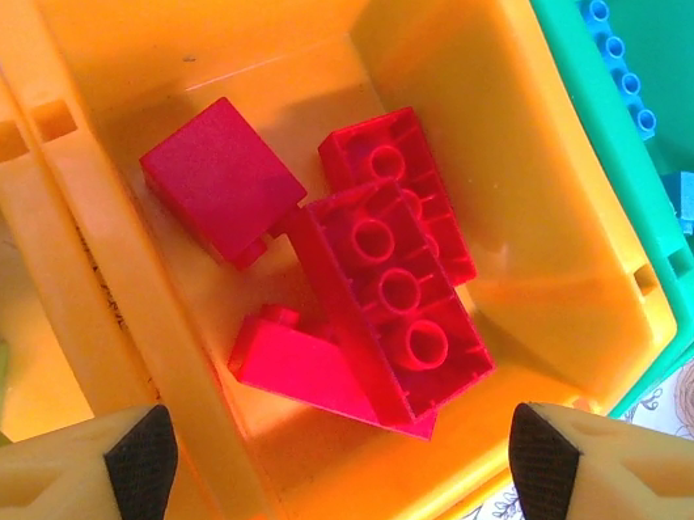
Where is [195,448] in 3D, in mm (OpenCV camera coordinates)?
(-29, 36, 98)

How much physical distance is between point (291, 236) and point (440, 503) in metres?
0.090

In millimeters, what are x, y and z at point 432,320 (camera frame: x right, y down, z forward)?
(24, 16, 142)

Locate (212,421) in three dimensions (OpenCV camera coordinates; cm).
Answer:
(-2.6, 3.1, 9.9)

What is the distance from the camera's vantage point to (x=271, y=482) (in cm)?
17.6

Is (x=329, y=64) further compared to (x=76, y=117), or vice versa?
(x=329, y=64)

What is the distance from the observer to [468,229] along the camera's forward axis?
177mm

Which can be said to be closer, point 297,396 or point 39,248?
point 39,248

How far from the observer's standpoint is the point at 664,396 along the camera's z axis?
0.767 ft

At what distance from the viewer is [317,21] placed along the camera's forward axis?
0.169 m

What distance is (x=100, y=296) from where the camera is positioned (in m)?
0.095

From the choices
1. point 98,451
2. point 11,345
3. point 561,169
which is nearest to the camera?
point 98,451

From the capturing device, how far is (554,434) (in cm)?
7.8

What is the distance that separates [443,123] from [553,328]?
7.3 cm

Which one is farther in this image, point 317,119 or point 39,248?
point 317,119

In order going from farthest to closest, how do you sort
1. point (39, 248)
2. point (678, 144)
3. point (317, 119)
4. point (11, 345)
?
point (678, 144) → point (317, 119) → point (11, 345) → point (39, 248)

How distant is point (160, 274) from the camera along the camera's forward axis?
98 millimetres

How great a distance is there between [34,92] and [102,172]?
0.064 feet

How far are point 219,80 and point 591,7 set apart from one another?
0.150 metres

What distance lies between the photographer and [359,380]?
5.93 inches

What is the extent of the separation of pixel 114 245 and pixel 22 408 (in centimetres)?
9.4

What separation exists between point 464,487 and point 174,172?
0.412 feet

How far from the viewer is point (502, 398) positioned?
176 mm
